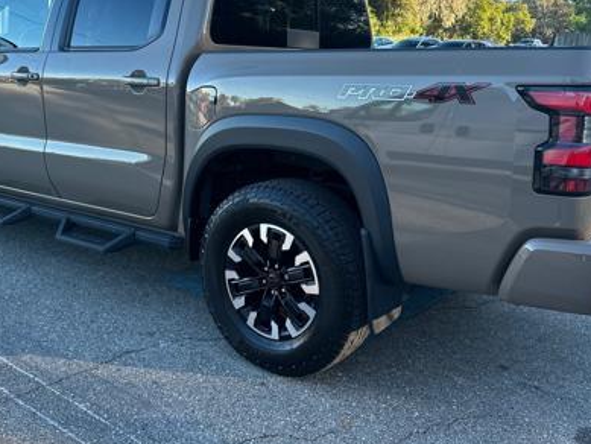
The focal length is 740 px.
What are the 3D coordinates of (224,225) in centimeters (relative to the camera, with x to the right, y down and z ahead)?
(-34, 2, 347)

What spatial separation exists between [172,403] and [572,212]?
1771mm

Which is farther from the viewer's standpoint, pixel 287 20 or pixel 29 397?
pixel 287 20

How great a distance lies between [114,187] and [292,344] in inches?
53.1

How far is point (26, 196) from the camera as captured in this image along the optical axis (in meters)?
4.59

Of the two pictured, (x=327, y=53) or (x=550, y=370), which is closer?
(x=327, y=53)

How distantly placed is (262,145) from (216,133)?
0.26 meters

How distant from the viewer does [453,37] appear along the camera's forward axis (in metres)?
60.0

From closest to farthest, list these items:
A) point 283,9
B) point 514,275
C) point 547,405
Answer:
point 514,275, point 547,405, point 283,9

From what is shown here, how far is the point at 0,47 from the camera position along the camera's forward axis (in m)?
4.54

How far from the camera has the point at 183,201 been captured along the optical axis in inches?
145

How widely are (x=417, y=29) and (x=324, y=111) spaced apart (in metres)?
44.5

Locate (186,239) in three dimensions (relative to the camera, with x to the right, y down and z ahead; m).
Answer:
(-0.57, 0.09, 3.81)

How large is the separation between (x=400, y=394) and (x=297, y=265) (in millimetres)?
739

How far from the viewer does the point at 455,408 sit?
10.9 feet

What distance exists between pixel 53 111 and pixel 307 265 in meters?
1.88

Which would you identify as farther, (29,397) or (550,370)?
(550,370)

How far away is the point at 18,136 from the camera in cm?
440

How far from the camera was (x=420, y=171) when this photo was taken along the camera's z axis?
291 cm

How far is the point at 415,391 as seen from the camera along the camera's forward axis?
3424 mm

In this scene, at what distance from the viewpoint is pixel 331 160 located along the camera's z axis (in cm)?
310

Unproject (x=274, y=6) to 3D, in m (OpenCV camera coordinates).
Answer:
(-0.12, -1.21, 4.06)

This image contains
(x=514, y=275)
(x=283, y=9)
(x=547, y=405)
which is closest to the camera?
(x=514, y=275)
